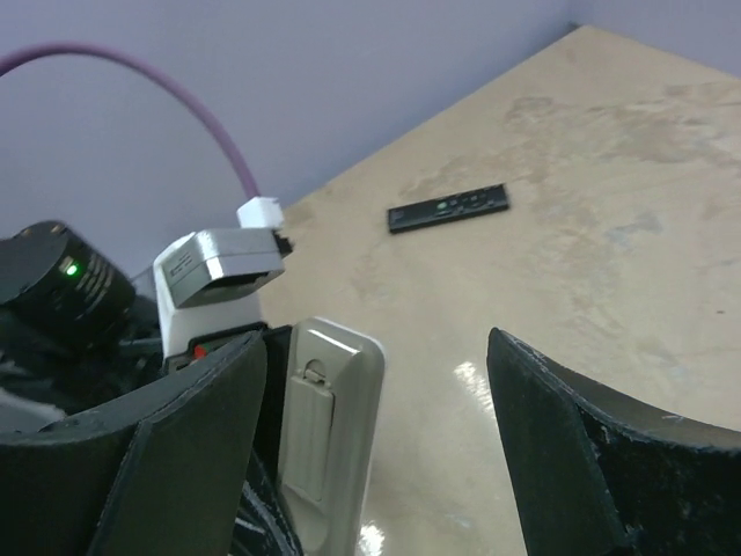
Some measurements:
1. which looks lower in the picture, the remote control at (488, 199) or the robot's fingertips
the robot's fingertips
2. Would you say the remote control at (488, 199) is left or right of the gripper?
right
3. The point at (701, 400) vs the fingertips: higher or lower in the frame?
lower
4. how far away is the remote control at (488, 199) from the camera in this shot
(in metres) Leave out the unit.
0.551
